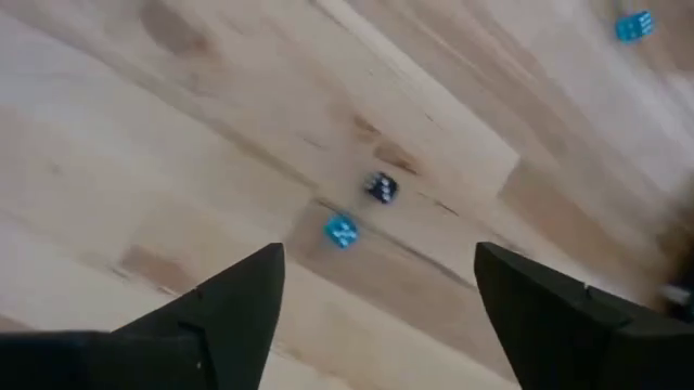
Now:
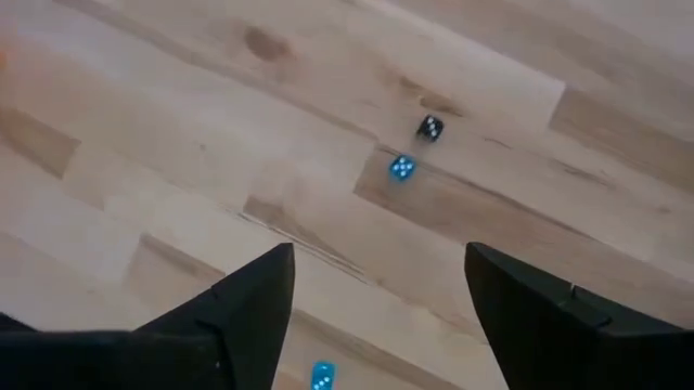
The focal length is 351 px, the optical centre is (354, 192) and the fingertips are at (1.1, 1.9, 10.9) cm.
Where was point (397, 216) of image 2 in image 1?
[326, 281]
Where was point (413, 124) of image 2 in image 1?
[362, 178]
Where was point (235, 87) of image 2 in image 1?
[120, 85]
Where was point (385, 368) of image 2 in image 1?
out of view
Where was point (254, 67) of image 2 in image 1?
[151, 59]
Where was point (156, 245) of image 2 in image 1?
out of view
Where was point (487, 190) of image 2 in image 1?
[428, 259]
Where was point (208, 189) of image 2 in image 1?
[62, 231]
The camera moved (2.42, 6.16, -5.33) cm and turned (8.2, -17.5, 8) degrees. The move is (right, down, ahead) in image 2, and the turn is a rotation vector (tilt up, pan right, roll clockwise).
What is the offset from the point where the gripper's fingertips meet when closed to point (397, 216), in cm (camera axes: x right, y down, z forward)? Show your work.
Match in image 1: (326, 281)
Lens distortion: small
Without the rotation = (326, 281) rotated by (-8.2, 17.5, -8) degrees = (453, 336)
Disparity in y = 336 - 216 = 120 px
Pixels from centre = 336 - 192 = 144 px
Depth = (focal length × move down - pixels from centre × move ahead) / disparity = (351 × 6.16 - 144 × (-5.33)) / 120 = (2162.16 - (-767.52)) / 120 = 2929.68 / 120 = 24.4 cm
Right of the camera = (x - centre x) × depth / focal length = (397 - 354) × 24.4 / 351 = 3.0 cm
Down from the camera = (y - centre y) × depth / focal length = (216 - 192) × 24.4 / 351 = 1.7 cm
From the fingertips = (right, down, depth) - fingertips = (3.0, 1.7, 24.4) - (1.1, 1.9, 10.9) = (1.9, -0.2, 13.5) cm
If I closed now, would that point be between the fingertips? no
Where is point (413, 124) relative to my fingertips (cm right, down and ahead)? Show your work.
Match in image 1: (362, 178)
Lens distortion: small
Without the rotation = (362, 178) rotated by (-8.2, 17.5, -8) degrees = (475, 220)
Disparity in y = 220 - 124 = 96 px
Pixels from centre = 220 - 192 = 28 px
Depth = (focal length × move down - pixels from centre × move ahead) / disparity = (351 × 6.16 - 28 × (-5.33)) / 96 = (2162.16 - (-149.24)) / 96 = 2311.4 / 96 = 24.1 cm
Right of the camera = (x - centre x) × depth / focal length = (413 - 354) × 24.1 / 351 = 4.1 cm
Down from the camera = (y - centre y) × depth / focal length = (124 - 192) × 24.1 / 351 = -4.7 cm
From the fingertips = (right, down, depth) - fingertips = (4.1, -4.7, 24.1) - (1.1, 1.9, 10.9) = (3.0, -6.6, 13.2) cm
If I closed now, would that point be between the fingertips? no
